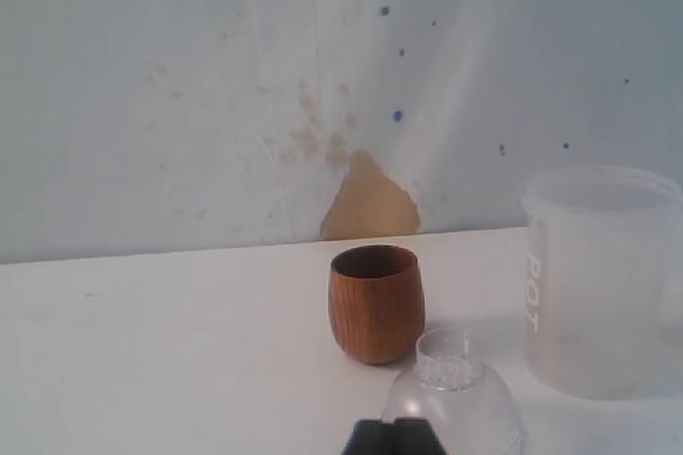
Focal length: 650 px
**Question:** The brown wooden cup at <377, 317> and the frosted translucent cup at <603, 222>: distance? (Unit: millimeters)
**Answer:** 171 mm

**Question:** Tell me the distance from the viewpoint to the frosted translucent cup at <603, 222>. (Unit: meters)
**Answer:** 0.389 m

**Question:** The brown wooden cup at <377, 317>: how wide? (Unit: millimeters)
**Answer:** 72 mm

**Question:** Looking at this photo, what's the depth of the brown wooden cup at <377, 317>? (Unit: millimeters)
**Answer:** 474 mm

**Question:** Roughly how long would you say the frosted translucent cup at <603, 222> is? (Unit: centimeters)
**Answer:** 16.0 cm

